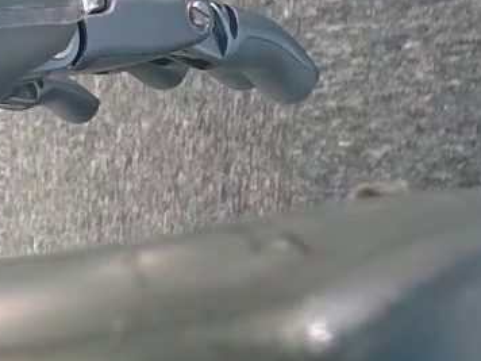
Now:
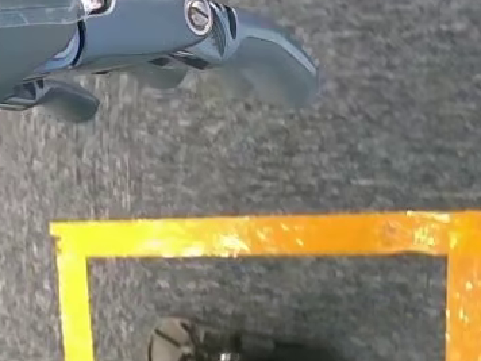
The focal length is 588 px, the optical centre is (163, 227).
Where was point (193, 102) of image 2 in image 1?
[351, 129]
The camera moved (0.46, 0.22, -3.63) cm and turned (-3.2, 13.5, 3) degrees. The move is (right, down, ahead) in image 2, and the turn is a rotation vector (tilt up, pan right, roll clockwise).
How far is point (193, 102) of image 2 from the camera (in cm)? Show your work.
Match in image 1: (351, 129)
Lens distortion: small
Without the rotation = (351, 129) rotated by (3.2, -13.5, -3) degrees = (202, 94)
Parallax in x = 202 - 193 = 9 px, too small to triangulate
Estimated depth: about 44.7 cm
